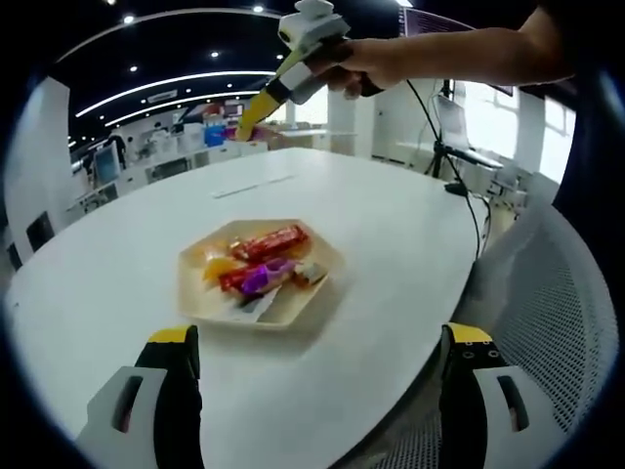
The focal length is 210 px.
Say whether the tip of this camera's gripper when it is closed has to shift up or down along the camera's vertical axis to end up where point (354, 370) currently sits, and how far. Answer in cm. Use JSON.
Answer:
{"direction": "down", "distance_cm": 6.9}

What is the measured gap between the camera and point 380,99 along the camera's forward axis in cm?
399.5

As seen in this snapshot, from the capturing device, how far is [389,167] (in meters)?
0.85

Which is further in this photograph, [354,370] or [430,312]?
[430,312]

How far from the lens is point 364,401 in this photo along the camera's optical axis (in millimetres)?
131

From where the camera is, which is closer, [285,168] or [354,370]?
[354,370]

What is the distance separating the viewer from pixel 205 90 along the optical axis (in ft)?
13.19

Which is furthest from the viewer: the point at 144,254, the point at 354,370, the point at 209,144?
the point at 209,144

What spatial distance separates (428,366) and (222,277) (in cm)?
25.3

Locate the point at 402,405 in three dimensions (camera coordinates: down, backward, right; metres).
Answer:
(0.144, -0.123, 0.072)

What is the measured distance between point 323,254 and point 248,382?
0.18m

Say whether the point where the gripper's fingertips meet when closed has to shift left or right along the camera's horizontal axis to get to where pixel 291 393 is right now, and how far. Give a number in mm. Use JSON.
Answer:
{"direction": "left", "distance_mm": 21}

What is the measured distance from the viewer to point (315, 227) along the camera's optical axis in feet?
1.24

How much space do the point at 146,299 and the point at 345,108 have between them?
4500mm

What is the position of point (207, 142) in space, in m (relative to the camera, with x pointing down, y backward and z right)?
(-1.163, -2.036, -1.347)

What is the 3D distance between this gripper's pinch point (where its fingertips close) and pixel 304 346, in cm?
7.9

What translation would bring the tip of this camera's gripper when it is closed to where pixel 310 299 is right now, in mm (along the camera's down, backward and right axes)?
(14, -88, -7)

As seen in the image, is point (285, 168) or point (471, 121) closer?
point (285, 168)

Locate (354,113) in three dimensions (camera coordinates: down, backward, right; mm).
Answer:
(-2489, -3554, 696)

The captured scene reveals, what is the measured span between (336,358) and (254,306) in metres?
0.09

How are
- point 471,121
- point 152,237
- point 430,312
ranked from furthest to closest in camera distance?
point 471,121
point 152,237
point 430,312

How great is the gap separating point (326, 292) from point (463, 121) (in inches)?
47.33

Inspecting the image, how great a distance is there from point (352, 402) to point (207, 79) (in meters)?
6.62

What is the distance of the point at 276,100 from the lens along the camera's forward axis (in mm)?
182

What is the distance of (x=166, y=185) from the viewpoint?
2.338 ft

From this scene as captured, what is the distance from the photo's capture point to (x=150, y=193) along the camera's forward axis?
0.62 m

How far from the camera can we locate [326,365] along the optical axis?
163 mm
